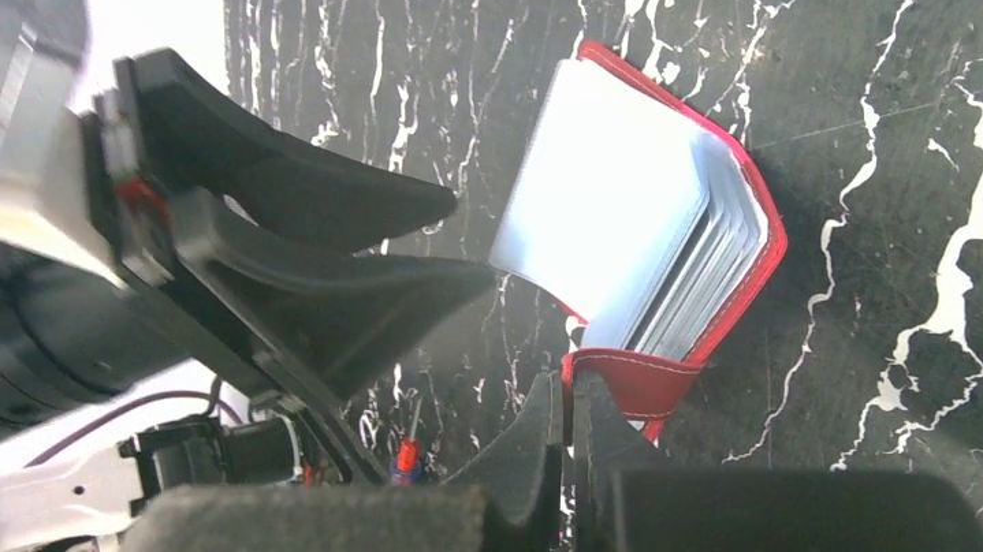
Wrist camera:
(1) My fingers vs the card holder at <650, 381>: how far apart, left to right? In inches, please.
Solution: 1.1 inches right.
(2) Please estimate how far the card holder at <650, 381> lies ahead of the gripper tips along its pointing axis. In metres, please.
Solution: ~0.008 metres.
